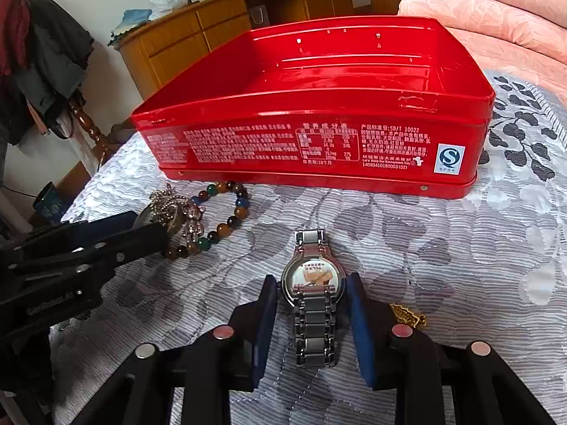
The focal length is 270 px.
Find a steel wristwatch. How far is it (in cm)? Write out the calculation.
Location: (312, 280)
Opposite edges: (285, 298), (340, 298)
Apparent span = 340 - 285 = 55 px
True span ~ 2.5 cm
Distance = focal length * true span / apparent span = 270 * 2.5 / 55 = 12.3 cm
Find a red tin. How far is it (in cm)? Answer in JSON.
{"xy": [358, 102], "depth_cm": 11.7}
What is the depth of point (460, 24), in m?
0.564
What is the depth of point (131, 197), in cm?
20.9
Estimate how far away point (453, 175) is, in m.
0.133
